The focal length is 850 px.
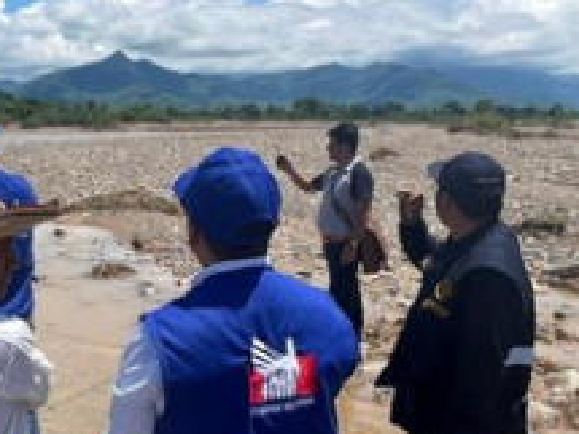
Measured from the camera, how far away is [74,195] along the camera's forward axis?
18698mm

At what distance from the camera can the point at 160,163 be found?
27223mm

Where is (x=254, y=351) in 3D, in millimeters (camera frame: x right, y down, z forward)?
(-81, 303, 1884)

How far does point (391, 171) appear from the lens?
81.9 ft

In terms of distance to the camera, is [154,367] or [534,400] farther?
[534,400]

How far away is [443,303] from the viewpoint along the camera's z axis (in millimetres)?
3143

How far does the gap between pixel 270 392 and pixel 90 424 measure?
4.16 meters

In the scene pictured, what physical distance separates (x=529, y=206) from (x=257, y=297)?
598 inches

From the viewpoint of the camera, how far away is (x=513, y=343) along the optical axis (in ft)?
10.1

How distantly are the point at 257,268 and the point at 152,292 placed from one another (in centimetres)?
783

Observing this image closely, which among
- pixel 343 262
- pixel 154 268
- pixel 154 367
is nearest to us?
pixel 154 367

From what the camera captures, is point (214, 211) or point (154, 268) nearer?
point (214, 211)

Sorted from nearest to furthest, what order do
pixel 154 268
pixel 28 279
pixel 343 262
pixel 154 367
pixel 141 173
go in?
pixel 154 367 → pixel 28 279 → pixel 343 262 → pixel 154 268 → pixel 141 173

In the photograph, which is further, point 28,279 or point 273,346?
point 28,279

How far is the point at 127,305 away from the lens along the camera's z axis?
909cm

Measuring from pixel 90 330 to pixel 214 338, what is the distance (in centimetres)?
661

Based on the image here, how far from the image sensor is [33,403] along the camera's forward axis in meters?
2.17

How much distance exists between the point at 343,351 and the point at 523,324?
49.2 inches

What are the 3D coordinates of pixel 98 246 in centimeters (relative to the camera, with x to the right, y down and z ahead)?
(-291, 45, 1264)

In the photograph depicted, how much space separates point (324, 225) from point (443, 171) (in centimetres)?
282

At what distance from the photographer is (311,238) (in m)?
13.1

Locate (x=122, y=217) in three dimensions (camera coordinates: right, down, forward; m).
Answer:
(-3.05, 0.01, 15.22)

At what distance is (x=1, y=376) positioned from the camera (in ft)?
6.77
